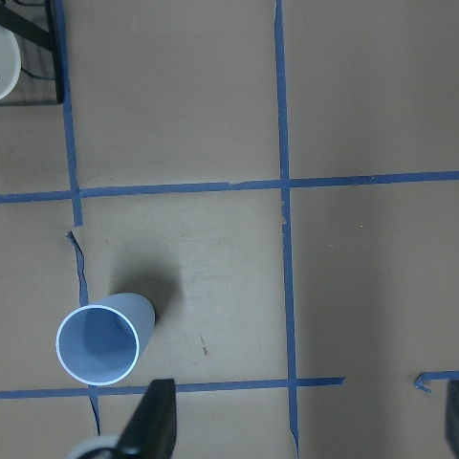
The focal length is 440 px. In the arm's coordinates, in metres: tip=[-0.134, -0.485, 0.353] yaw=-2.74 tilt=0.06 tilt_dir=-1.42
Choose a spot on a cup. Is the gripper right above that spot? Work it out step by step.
Cup: pixel (103, 337)
Spot straight below the gripper: (282, 262)
Error right in the image ≈ -0.204 m
Error up in the image ≈ -0.078 m
Image right, in the arm's axes = (cos(yaw), sin(yaw)) = (cos(-2.74), sin(-2.74)) = (-0.920, -0.391)
Image up, in the arm's axes = (-sin(yaw), cos(yaw)) = (0.391, -0.920)
Move = error right × image right + error up × image up = -0.204 × (-0.920, -0.391) + (-0.078) × (0.391, -0.920) = (0.157, 0.152) m
New position = tip + move = (-0.134, -0.485) + (0.157, 0.152) = (0.023, -0.333) m
Distance to move = √(0.157² + 0.152²) = 0.219 m
Lined up (within 0.02 m)? 0.219 ≥ 0.02, so no
